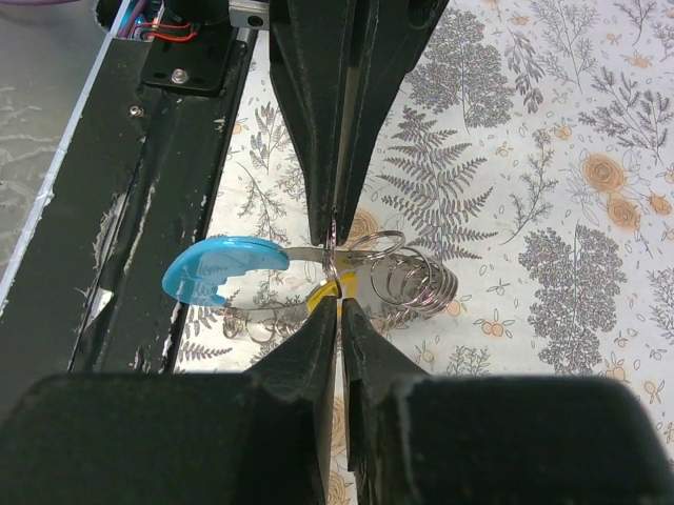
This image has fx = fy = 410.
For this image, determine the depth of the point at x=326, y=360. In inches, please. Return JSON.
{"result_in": 3.5}
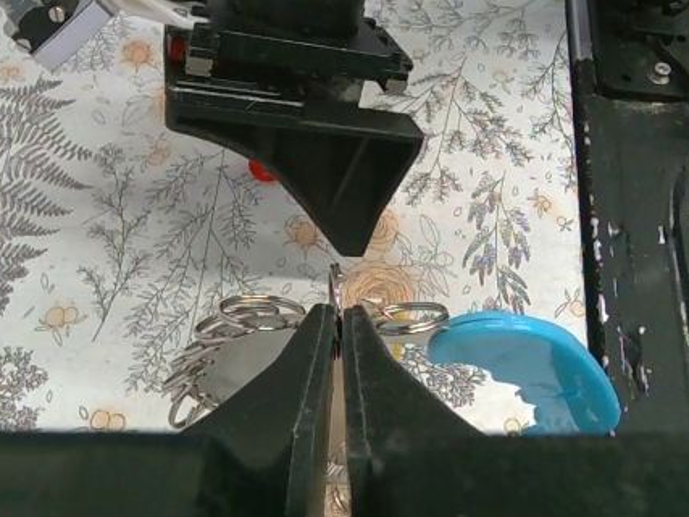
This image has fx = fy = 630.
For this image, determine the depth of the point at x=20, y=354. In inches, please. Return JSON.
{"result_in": 12.1}
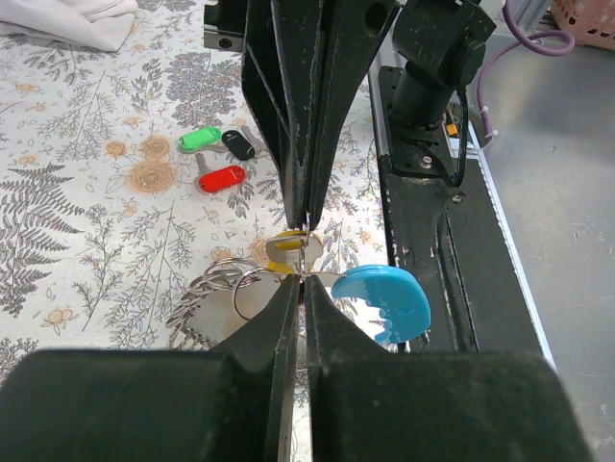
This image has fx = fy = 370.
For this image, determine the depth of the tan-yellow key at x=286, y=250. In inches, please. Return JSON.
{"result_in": 6.4}
